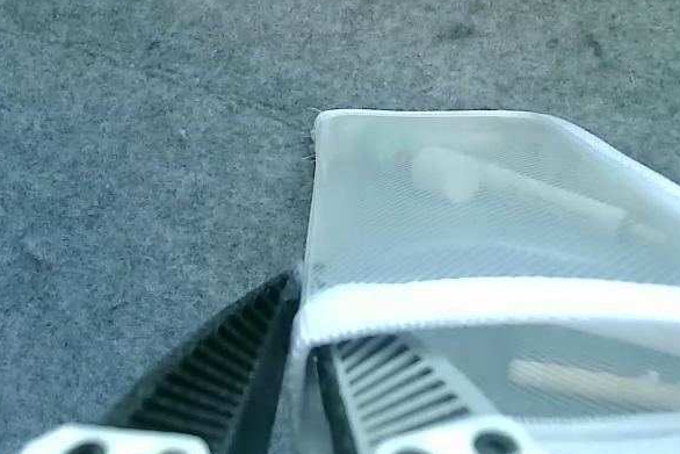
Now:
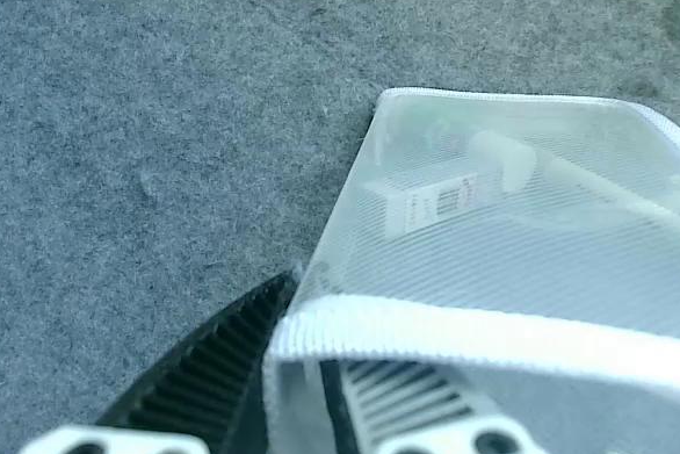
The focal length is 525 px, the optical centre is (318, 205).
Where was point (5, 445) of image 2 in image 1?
out of view
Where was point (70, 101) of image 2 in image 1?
out of view
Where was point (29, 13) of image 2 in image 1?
out of view
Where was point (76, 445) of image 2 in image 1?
on the gripper
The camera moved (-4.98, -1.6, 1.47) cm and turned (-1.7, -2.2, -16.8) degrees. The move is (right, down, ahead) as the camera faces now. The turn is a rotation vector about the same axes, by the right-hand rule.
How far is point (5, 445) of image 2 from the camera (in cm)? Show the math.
Same point in image 1: out of view, so can't triangulate
Depth by eye ~ 25.7 cm
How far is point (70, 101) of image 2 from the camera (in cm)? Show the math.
Same point in image 1: out of view, so can't triangulate
Depth by eye ~ 28.0 cm
